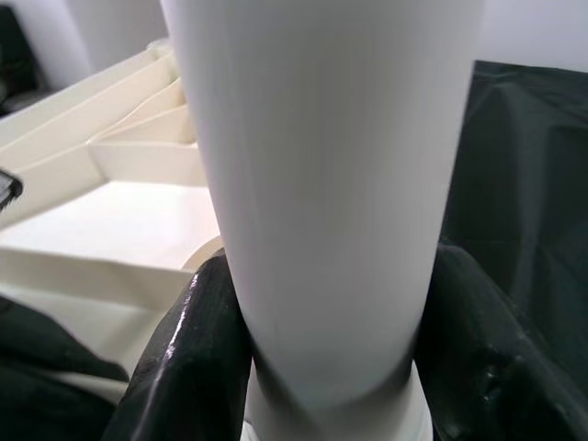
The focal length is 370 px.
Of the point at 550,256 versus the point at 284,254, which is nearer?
the point at 284,254

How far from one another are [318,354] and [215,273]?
0.025m

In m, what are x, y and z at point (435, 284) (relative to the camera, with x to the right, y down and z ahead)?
(0.026, 0.012, 0.067)

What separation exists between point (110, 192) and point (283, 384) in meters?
0.301

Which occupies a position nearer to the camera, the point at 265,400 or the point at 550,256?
the point at 265,400

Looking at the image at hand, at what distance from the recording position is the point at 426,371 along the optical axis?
0.232ft

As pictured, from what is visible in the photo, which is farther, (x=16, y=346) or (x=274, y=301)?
(x=16, y=346)

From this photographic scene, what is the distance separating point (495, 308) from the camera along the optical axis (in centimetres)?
6.0

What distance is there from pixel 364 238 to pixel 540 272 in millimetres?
249

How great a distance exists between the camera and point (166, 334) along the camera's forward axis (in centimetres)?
6.1

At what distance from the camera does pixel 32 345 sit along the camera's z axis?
130 millimetres

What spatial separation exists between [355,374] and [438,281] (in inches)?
0.87

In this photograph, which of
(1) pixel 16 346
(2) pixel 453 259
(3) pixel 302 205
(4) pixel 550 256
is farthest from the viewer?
(4) pixel 550 256

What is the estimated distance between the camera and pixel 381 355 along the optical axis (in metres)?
0.061

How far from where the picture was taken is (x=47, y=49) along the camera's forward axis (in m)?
0.809

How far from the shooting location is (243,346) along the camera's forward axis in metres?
0.065

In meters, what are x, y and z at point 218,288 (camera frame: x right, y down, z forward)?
(-0.013, 0.013, 0.067)

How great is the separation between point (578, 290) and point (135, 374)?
0.872 ft

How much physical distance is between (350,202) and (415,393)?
5.0 centimetres

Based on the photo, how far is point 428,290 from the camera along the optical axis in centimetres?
6.8

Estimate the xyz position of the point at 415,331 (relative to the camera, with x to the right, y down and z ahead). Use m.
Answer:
(0.021, 0.020, 0.065)

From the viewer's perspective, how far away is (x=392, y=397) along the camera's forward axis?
0.068 meters

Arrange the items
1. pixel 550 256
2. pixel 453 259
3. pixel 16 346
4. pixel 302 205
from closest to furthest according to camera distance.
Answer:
pixel 302 205 < pixel 453 259 < pixel 16 346 < pixel 550 256
